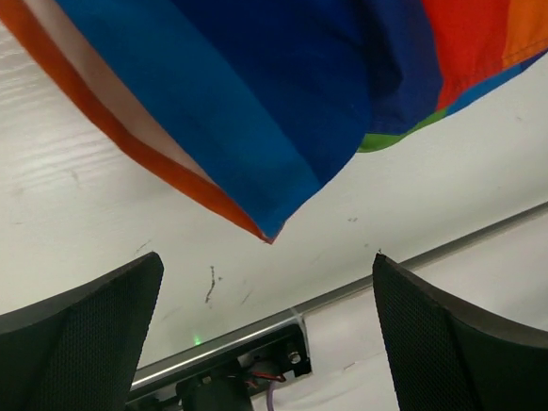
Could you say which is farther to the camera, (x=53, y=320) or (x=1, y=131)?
(x=1, y=131)

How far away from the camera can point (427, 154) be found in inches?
11.29

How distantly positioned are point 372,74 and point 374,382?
0.461m

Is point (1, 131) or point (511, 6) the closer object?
point (1, 131)

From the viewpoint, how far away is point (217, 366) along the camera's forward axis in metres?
0.339

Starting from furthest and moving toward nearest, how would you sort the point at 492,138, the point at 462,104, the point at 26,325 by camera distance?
1. the point at 492,138
2. the point at 462,104
3. the point at 26,325

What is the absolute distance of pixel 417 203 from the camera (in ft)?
1.043

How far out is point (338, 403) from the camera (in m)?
0.516

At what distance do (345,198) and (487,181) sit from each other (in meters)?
0.151

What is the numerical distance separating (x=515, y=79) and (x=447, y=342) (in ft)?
0.885

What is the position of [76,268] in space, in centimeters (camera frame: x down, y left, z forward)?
(4.0, 12.6, 23.5)

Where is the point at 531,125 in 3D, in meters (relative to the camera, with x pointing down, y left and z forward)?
(-0.068, -0.220, 0.311)

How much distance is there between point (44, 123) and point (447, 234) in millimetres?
346

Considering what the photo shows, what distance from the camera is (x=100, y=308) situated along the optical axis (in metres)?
0.098

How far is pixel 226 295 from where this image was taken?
301 mm

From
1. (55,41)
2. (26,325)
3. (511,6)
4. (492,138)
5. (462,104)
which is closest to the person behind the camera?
(26,325)

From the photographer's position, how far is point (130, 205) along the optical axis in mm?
224

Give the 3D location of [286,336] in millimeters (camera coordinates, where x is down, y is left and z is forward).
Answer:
(128, -13, 358)

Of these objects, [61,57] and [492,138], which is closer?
[61,57]

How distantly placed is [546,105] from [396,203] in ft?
0.484

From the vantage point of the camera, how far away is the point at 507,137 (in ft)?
1.014

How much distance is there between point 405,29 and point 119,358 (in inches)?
7.41

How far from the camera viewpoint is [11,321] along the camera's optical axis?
7.8 centimetres
